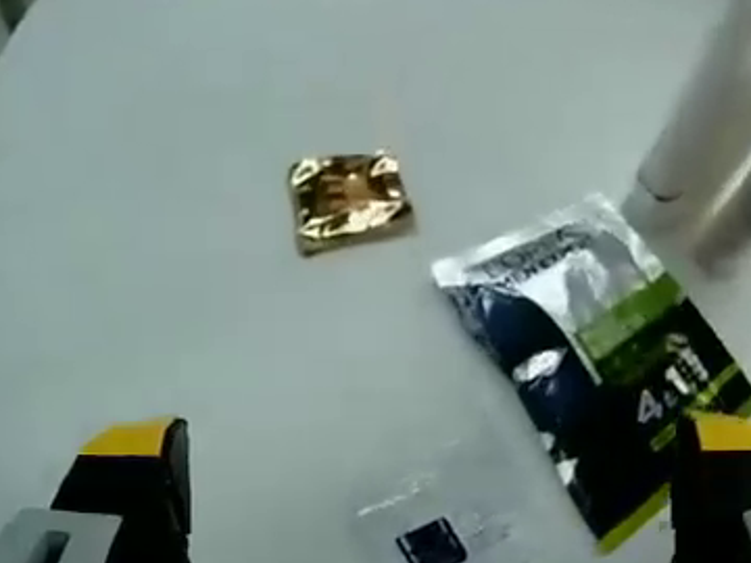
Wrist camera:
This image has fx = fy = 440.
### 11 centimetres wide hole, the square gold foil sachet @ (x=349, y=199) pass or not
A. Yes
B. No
A

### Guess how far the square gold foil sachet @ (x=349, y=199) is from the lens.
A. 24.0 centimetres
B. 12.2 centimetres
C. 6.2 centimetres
A

